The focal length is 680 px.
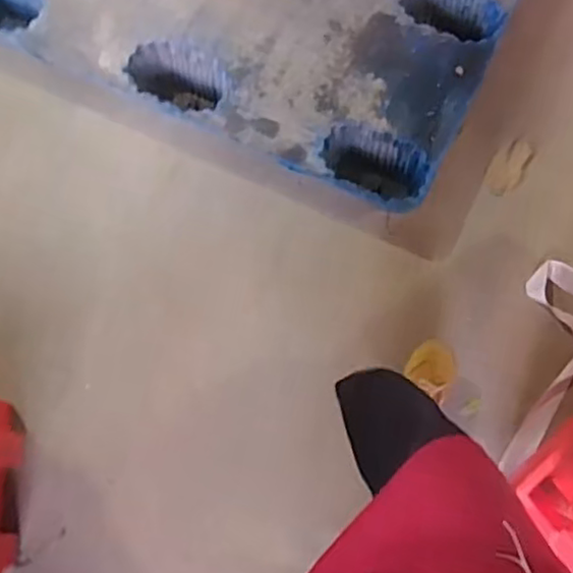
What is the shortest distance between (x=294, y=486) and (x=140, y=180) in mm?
766

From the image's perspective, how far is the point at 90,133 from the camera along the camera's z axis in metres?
1.649

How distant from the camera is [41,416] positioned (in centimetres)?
146.4

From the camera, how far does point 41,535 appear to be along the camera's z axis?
1.411m

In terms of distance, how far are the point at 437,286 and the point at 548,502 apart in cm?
55.4

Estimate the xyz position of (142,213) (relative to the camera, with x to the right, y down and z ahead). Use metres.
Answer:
(-0.319, -0.171, 1.590)

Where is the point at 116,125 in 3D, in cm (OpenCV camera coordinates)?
(-39.0, -38.0, 162.7)

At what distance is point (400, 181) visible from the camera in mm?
1473

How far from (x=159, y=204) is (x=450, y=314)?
0.702 meters

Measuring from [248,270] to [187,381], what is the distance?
0.263 meters

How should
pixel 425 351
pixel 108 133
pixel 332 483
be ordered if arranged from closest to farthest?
pixel 425 351
pixel 332 483
pixel 108 133

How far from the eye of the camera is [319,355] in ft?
4.819

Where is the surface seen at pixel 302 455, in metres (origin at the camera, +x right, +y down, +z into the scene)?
(0.040, 0.342, 1.420)

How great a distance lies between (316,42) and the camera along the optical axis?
147.7cm

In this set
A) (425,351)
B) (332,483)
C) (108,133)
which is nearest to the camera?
(425,351)

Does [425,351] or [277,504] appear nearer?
[425,351]

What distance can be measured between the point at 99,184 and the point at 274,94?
18.68 inches

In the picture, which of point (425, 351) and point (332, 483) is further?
point (332, 483)

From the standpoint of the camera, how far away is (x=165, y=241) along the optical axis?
1.555 m

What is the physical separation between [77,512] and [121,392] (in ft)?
0.787

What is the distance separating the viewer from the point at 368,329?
1476 millimetres

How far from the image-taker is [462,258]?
1.480m
